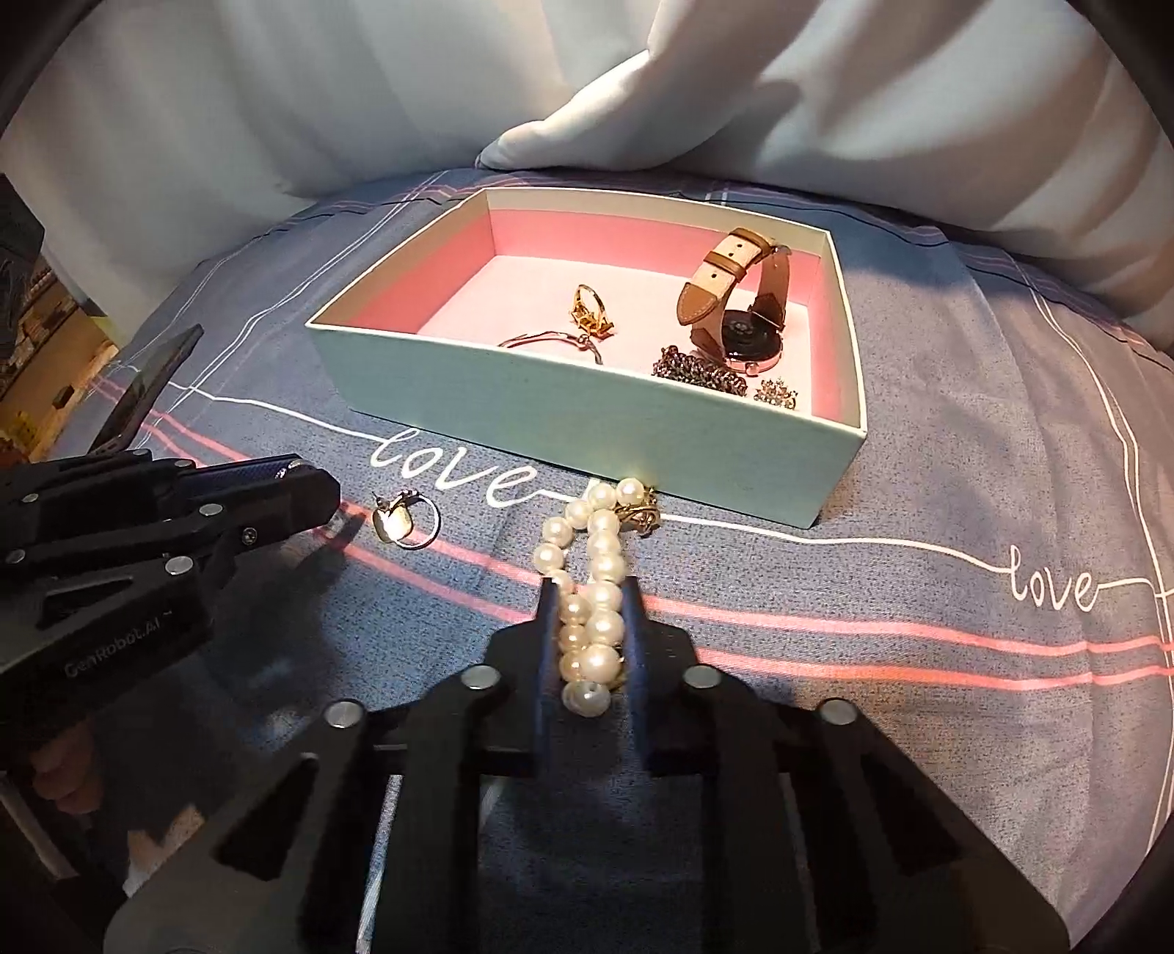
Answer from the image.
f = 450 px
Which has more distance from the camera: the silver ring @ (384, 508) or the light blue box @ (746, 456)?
That's the silver ring.
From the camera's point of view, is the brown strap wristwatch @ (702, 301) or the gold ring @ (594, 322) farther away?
The gold ring, I'd say.
